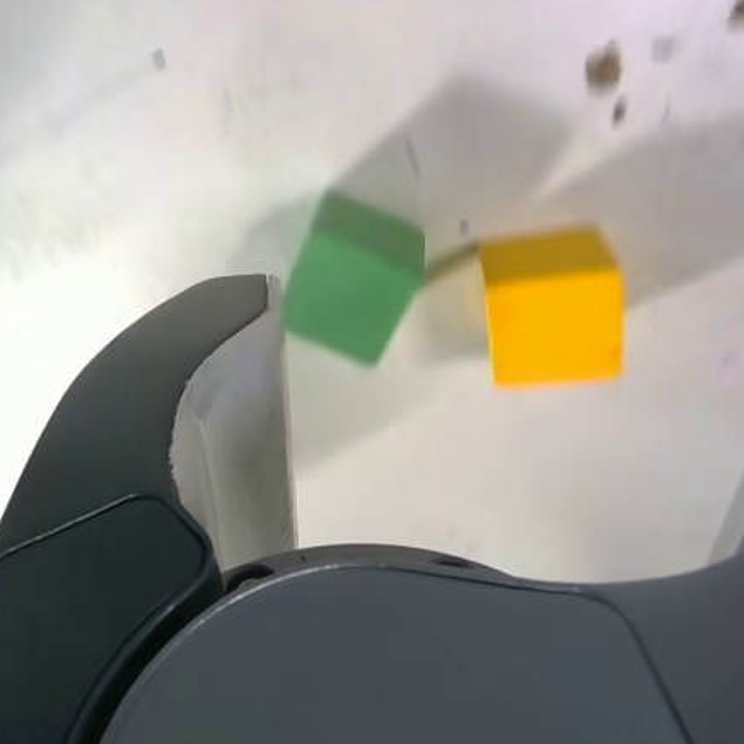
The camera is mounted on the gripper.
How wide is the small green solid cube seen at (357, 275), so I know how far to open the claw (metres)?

0.040 m

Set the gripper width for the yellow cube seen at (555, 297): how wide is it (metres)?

0.040 m

